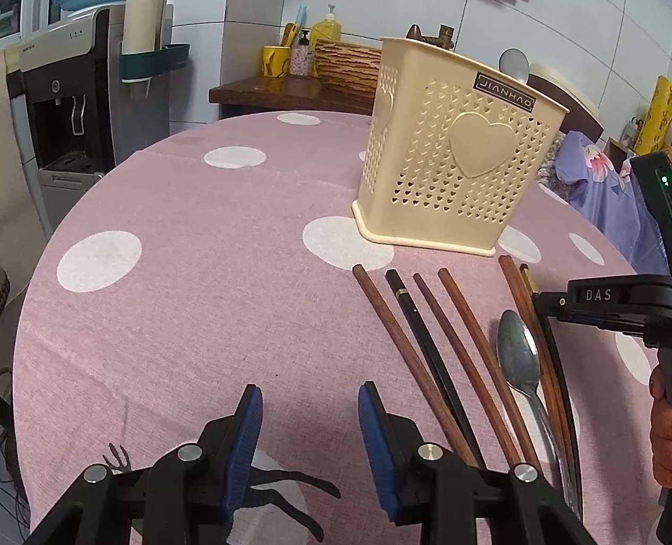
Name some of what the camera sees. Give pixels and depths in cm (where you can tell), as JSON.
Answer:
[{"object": "cream perforated utensil holder", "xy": [459, 164], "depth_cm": 21.1}, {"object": "water dispenser", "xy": [65, 111]}, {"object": "metal spoon", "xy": [516, 355], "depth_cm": 17.3}]

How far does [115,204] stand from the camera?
0.783 ft

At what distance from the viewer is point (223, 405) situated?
133 millimetres

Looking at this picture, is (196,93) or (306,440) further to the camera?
(196,93)

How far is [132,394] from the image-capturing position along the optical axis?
12.5 centimetres

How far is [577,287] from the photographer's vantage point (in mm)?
153

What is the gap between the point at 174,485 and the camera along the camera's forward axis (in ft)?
0.178

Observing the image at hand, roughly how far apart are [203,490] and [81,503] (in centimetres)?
3.1

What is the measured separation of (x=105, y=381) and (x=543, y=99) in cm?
32.1

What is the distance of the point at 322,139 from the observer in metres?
0.425

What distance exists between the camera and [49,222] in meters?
0.700

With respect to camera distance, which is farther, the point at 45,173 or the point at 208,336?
the point at 45,173

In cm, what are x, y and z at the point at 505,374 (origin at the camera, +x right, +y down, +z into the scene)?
(10.5, 5.9, 17.2)

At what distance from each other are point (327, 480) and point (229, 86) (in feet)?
2.781

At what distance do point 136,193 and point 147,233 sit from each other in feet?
0.243

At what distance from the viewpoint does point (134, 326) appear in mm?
154

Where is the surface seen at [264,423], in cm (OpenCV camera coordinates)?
(-3.1, 6.7, 13.1)

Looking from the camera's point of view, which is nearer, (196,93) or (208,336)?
(208,336)
